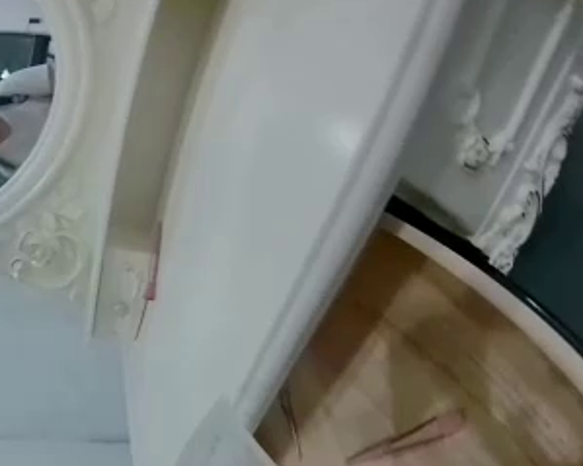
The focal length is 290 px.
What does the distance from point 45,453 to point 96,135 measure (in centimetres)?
94.9

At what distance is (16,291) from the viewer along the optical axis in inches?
16.62

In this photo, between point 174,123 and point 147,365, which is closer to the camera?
point 147,365

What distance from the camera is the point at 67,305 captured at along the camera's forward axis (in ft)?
1.617

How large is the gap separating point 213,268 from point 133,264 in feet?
0.720

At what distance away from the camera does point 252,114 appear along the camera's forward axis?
243 mm

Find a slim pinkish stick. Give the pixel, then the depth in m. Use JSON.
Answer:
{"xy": [414, 435], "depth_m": 0.202}

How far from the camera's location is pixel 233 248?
0.218 metres

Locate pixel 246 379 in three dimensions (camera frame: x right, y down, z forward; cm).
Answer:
(-2.3, 8.6, 16.1)

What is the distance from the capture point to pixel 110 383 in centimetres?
61.4

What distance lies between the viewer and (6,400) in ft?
1.488

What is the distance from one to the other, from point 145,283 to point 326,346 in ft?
0.896

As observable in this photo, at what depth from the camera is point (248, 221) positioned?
8.20 inches

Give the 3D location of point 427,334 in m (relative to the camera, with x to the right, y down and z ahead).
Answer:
(0.110, 0.070, 0.230)

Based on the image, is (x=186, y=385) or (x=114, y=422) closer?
(x=186, y=385)

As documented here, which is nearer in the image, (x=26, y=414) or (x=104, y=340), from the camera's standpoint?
(x=104, y=340)

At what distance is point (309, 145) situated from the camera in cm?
17.4

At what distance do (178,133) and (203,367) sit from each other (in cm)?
35.9
